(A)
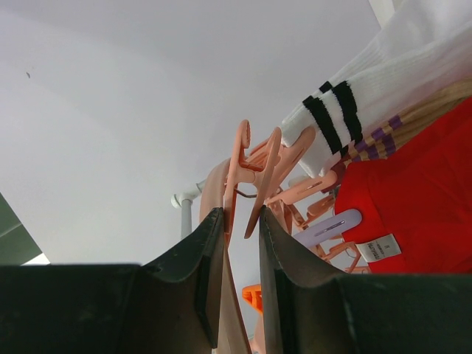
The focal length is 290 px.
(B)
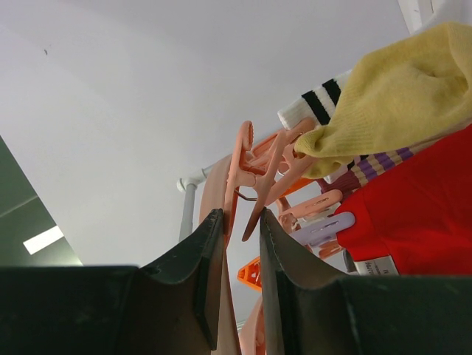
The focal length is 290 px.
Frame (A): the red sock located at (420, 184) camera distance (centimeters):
26.2
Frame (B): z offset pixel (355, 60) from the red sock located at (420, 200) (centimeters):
32.5
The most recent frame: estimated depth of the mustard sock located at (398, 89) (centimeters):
16.8
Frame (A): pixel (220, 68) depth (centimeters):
62.0
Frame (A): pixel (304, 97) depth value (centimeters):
62.6
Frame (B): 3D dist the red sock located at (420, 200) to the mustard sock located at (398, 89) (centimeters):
14.3
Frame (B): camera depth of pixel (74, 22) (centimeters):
61.8
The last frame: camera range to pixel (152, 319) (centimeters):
4.0
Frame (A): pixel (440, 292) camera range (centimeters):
3.1
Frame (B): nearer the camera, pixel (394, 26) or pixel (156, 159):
pixel (394, 26)
